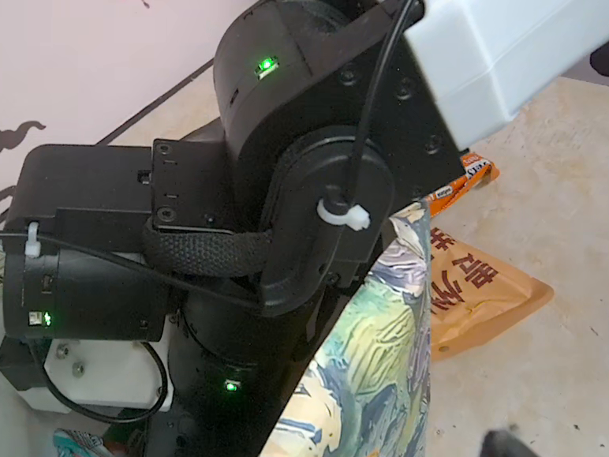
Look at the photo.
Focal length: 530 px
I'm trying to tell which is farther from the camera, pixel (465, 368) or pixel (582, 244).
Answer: Pixel (582, 244) sits farther back.
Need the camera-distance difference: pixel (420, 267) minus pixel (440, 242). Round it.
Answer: Close to -0.28 meters.
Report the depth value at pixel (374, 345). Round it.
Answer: Estimated at 0.18 meters.
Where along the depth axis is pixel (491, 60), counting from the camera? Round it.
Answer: Roughly 0.16 meters.
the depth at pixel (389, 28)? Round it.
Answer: Its depth is about 0.15 meters.
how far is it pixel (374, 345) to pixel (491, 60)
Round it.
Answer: Around 0.09 meters.
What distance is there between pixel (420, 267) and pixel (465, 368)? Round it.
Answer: It's about 0.27 meters.
